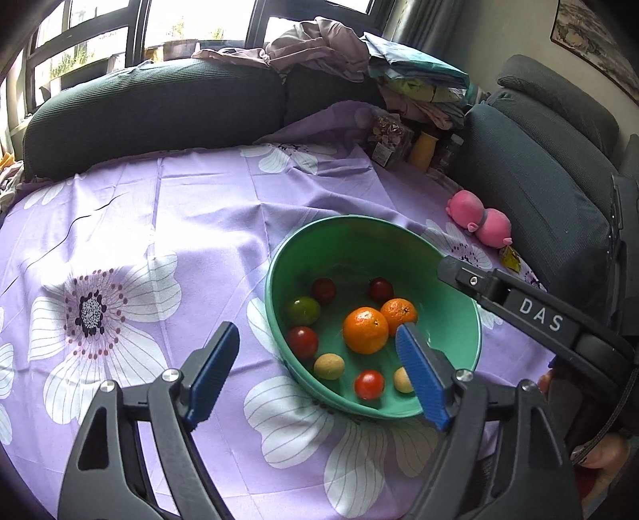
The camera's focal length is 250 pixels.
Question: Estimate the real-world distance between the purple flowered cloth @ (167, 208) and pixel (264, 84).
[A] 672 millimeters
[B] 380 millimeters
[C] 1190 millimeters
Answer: [B]

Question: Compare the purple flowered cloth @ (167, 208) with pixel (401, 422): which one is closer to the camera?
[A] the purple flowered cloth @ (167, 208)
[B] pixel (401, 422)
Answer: [B]

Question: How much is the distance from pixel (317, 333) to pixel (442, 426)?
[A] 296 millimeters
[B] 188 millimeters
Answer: [B]

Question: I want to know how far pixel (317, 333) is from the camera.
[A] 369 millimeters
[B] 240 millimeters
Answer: [B]

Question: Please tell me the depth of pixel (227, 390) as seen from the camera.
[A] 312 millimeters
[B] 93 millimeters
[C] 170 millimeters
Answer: [C]

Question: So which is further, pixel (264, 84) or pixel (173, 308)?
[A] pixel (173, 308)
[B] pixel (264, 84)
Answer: [B]

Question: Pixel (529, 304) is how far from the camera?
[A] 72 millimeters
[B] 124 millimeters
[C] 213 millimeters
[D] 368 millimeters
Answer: [A]

